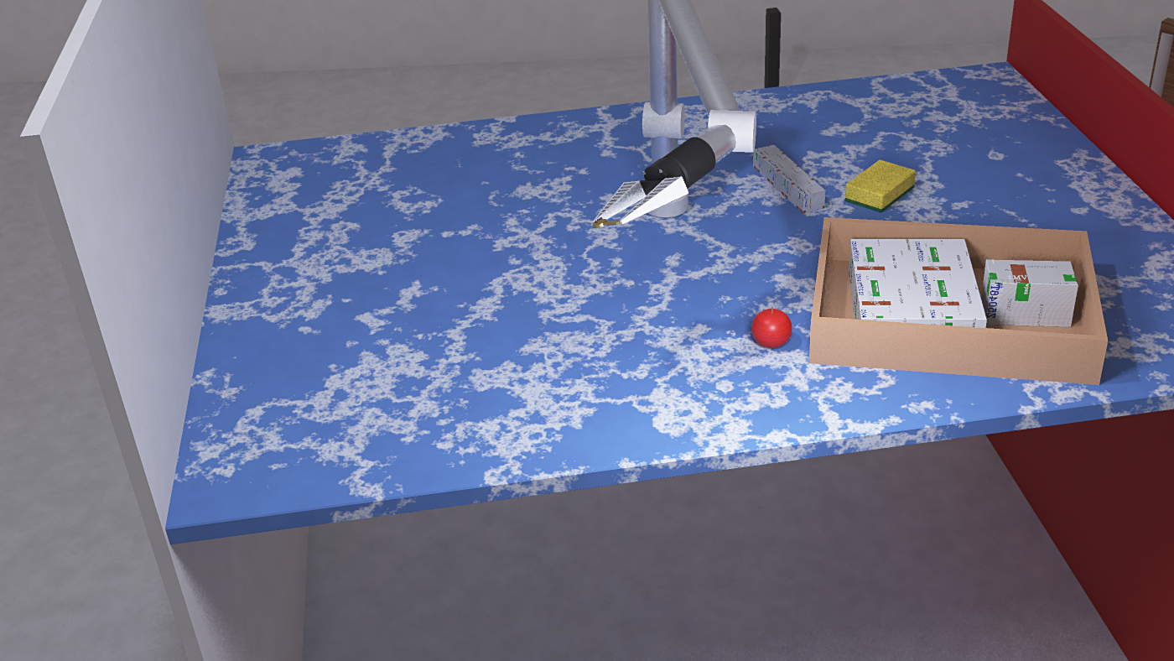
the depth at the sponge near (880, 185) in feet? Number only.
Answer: 7.5
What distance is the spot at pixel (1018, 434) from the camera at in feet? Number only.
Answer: 9.8
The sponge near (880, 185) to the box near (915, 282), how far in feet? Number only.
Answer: 1.2
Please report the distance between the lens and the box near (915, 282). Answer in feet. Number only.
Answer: 6.5
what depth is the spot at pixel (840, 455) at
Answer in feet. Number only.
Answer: 10.3
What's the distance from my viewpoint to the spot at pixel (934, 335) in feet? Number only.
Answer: 6.1
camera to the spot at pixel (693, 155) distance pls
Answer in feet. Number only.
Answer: 6.0
